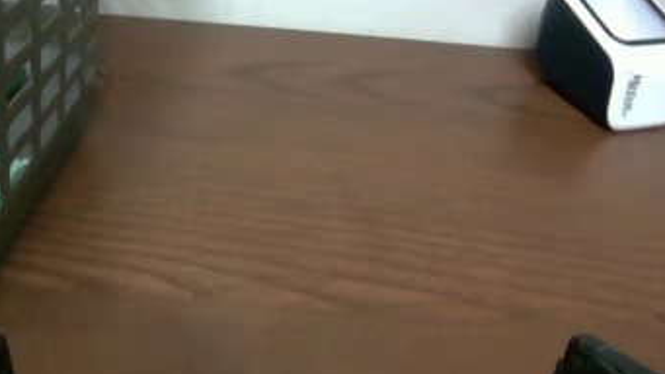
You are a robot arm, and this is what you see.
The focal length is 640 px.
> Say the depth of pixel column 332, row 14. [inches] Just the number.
23.5
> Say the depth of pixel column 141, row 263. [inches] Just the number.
13.0
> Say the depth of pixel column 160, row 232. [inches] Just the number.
13.8
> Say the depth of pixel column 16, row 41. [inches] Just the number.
10.6
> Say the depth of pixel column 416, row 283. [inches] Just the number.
13.6
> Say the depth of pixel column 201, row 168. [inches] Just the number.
15.9
